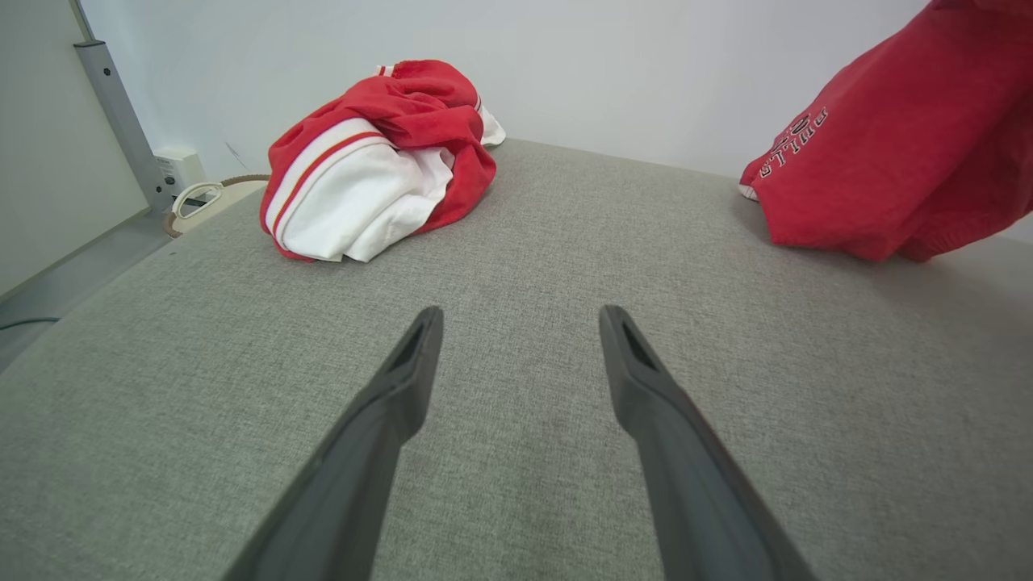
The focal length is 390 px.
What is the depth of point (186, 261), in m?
0.23
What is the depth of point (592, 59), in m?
0.53
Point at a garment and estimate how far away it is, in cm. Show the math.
Location: (888, 146)
Edge pixels: (886, 39), (886, 257)
Size in pixels = 257 - 39 = 218 px
Physical size ≈ 12.7 cm
Depth = focal length * physical size / size in pixels = 390 * 12.7 / 218 = 22.7 cm
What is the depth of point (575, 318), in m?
0.21
